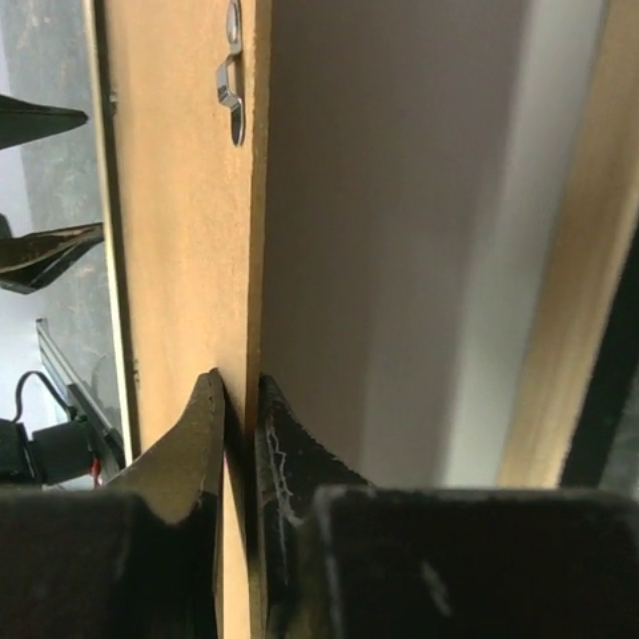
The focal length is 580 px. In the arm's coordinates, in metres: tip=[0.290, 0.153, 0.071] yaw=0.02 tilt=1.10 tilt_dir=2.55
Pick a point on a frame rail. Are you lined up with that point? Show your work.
Frame rail: at (607, 200)
Going straight down, the gripper lands at: (426, 335)
Error right in the picture ≈ 0.047 m
Error up in the picture ≈ 0.049 m
Picture right, in the arm's axes = (cos(yaw), sin(yaw)) = (cos(0.02), sin(0.02)) = (1.000, 0.020)
Picture up, in the arm's axes = (-sin(yaw), cos(yaw)) = (-0.020, 1.000)
Move = error right × picture right + error up × picture up = 0.047 × (1.000, 0.020) + 0.049 × (-0.020, 1.000) = (0.046, 0.050) m
Target = tip + move = (0.290, 0.153) + (0.046, 0.050) = (0.336, 0.203) m
Length of the move = √(0.046² + 0.050²) = 0.068 m
Lined up (within 0.02 m)? 0.068 ≥ 0.02, so no
